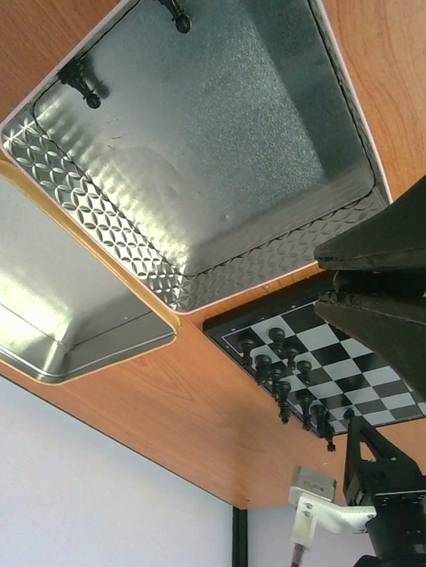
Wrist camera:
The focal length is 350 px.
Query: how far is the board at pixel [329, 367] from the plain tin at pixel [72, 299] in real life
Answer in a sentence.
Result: distance from the plain tin at pixel [72, 299] to the board at pixel [329, 367] is roughly 10.8 inches
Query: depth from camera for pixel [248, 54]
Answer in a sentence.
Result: The distance from the camera to pixel [248, 54] comes out to 7.5 inches.
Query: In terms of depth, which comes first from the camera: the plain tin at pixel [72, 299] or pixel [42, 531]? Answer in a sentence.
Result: In the comparison between the plain tin at pixel [72, 299] and pixel [42, 531], the closer to the camera is the plain tin at pixel [72, 299].
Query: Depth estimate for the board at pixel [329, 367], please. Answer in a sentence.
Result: The camera is separated from the board at pixel [329, 367] by 14.4 inches.
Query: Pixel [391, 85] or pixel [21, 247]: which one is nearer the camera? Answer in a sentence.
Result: Of pixel [391, 85] and pixel [21, 247], the camera is closer to pixel [391, 85].
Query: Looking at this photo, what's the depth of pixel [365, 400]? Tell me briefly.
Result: Pixel [365, 400] sits 16.1 inches from the camera.
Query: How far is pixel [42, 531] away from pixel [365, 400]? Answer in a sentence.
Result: Pixel [365, 400] lies at a distance from pixel [42, 531] of about 18.3 inches.
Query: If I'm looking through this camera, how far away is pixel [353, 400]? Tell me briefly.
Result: The camera sees pixel [353, 400] at a depth of 16.2 inches.
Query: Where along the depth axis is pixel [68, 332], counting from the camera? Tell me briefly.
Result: The camera is separated from pixel [68, 332] by 15.1 inches.
